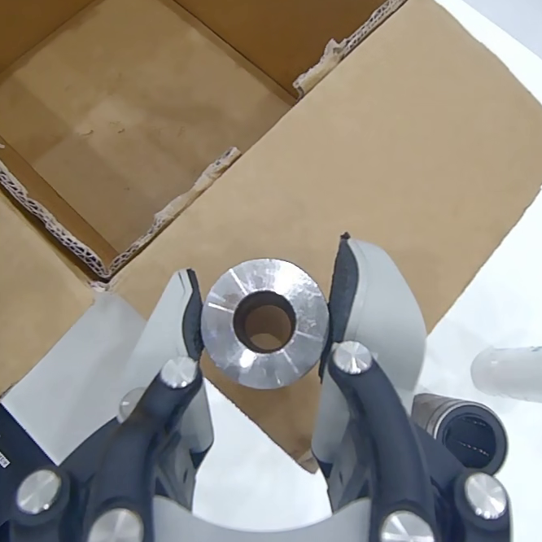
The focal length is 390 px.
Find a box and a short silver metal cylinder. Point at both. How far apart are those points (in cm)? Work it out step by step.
Box: pixel (48, 83), depth ≈ 36.0 cm
Short silver metal cylinder: pixel (264, 316), depth ≈ 12.1 cm
Difference in the image plane ≈ 28.4 cm
Depth difference = 36.0 - 12.1 = 23.9 cm
Straight-line distance = sqrt(difference in the image plane^2 + depth difference^2) = sqrt(28.4^2 + 23.9^2) = 37.1 cm
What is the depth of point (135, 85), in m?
0.364
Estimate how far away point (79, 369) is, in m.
0.313
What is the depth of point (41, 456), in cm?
59.5
